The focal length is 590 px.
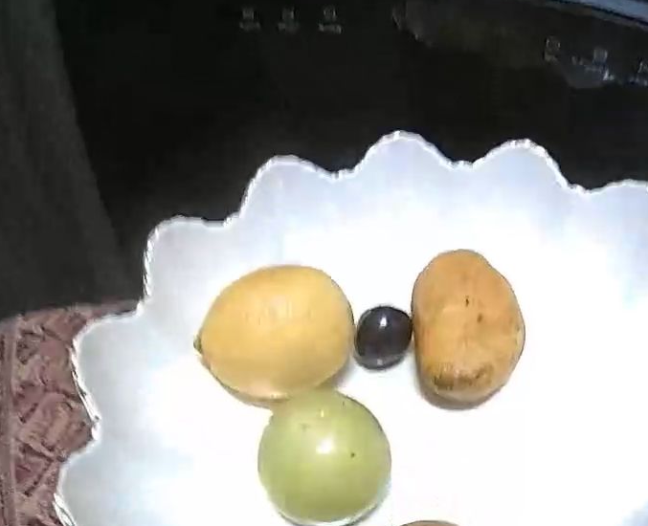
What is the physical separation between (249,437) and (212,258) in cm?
7.8

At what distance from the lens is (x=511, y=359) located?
232mm

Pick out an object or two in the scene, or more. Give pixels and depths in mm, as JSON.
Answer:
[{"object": "green fruit", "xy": [324, 456], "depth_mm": 186}]

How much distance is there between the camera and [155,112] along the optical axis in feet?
1.451

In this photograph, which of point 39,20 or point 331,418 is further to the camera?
point 39,20

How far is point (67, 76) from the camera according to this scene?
0.444 meters

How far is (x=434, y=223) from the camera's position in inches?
11.39

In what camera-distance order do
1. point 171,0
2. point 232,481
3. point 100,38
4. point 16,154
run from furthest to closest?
point 16,154 → point 100,38 → point 171,0 → point 232,481

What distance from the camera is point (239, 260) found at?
0.858ft

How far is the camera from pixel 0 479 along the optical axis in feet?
0.778

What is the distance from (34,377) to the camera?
0.928ft

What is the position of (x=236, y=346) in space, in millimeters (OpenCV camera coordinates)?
(-33, 31, 222)

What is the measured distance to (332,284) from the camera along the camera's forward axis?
23.6cm

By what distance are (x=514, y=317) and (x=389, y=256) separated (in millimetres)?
70

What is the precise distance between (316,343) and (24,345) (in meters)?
0.184

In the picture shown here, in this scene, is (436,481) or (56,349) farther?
(56,349)

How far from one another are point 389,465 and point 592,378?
0.110 m

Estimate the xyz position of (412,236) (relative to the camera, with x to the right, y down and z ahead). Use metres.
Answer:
(0.042, -0.013, 0.288)
